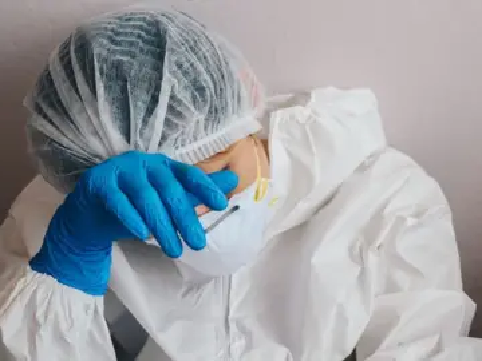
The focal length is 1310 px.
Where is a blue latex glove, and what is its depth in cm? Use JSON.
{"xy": [126, 215], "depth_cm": 120.4}
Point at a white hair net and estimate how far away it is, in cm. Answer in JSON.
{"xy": [138, 95], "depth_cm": 126.1}
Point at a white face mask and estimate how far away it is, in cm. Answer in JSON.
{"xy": [232, 233], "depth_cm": 133.8}
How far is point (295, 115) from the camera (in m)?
1.445
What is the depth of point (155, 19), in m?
1.297
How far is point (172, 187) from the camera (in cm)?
121.3
